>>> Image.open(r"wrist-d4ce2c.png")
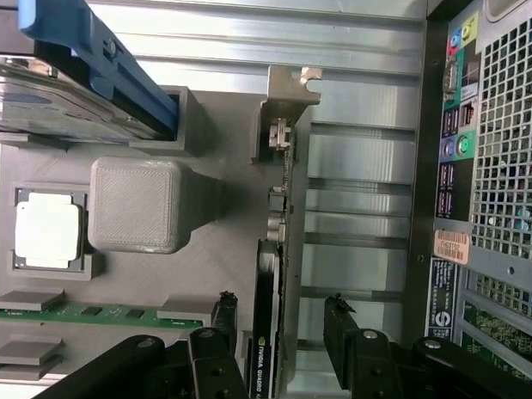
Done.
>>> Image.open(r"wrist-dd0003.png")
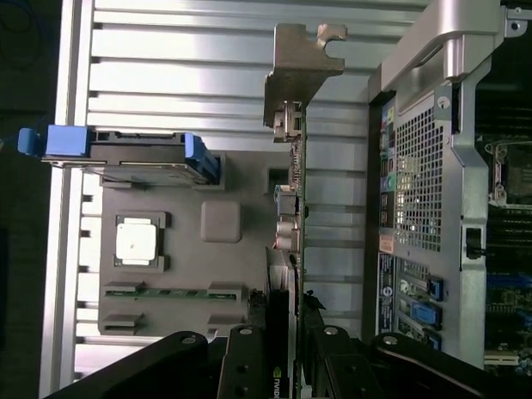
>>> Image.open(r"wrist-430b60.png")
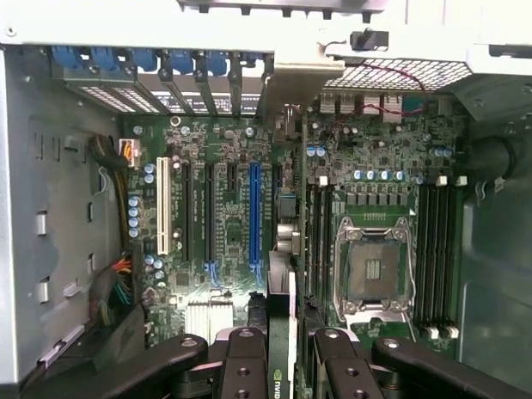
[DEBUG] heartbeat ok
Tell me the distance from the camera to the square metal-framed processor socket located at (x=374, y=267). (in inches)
The depth is 12.9 inches.

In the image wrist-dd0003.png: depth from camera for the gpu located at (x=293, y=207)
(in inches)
Its depth is about 5.9 inches.

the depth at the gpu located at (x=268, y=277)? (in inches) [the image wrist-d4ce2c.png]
I'd say 6.5 inches.

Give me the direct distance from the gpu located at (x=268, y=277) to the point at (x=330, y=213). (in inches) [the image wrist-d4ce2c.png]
About 3.9 inches.

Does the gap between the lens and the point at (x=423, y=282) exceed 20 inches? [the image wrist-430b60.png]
nope

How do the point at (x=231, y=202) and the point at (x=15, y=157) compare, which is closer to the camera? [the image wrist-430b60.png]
It looks like the point at (x=15, y=157) is nearer.

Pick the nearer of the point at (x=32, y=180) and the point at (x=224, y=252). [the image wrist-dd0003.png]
The point at (x=224, y=252) is nearer.

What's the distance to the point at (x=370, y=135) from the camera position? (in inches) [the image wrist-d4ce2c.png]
The point at (x=370, y=135) sits about 9.7 inches away.

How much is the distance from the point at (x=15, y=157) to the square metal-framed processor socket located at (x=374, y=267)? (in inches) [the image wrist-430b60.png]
Just about 11.6 inches.

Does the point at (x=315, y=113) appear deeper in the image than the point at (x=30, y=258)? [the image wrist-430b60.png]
yep

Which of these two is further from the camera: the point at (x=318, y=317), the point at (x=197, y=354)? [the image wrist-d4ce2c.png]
My answer is the point at (x=318, y=317).

